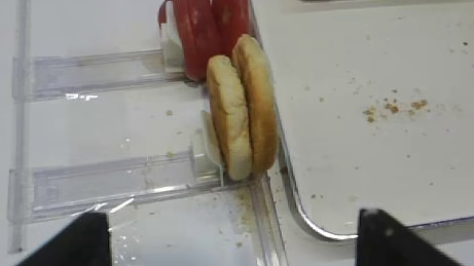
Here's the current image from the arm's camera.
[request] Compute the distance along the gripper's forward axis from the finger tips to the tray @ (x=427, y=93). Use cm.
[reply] 30.6
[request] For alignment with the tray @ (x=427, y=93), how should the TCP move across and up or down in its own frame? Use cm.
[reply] right by 16.9 and down by 5.9
